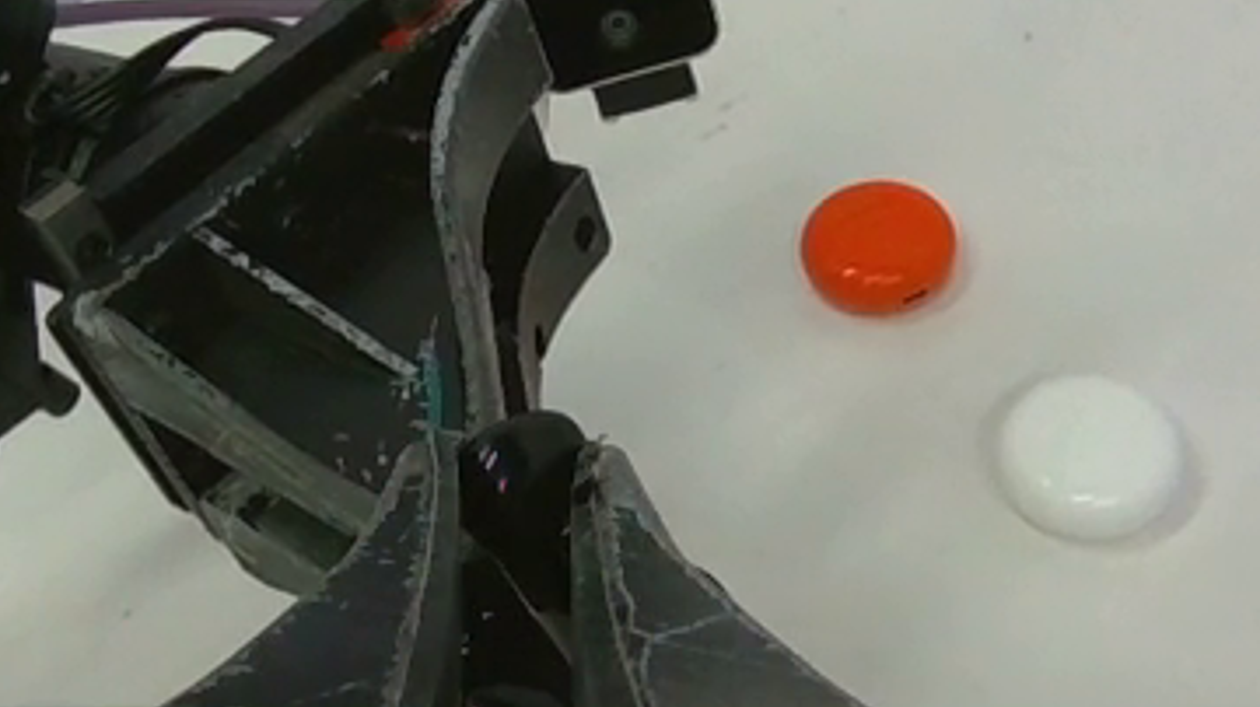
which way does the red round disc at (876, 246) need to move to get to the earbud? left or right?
Left.

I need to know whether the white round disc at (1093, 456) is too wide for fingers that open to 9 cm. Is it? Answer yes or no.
No.

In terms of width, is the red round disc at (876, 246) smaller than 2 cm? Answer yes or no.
No.

